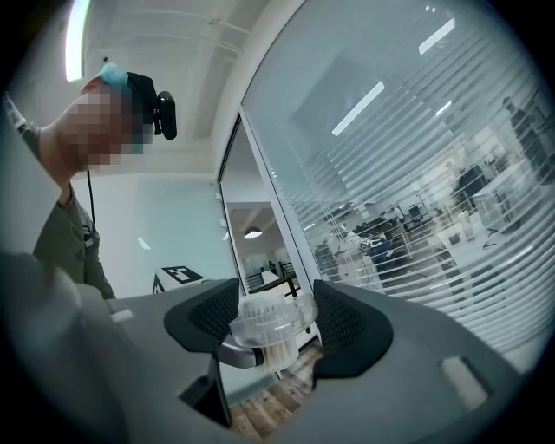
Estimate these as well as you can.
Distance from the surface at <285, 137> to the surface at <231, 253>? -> 114.9 centimeters
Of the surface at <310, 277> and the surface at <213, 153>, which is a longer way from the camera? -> the surface at <213, 153>
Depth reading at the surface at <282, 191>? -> 54.4 centimeters
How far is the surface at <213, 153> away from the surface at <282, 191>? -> 166.7 centimeters
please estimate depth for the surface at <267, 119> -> 58.4 centimeters
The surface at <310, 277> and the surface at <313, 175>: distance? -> 35.5 centimeters
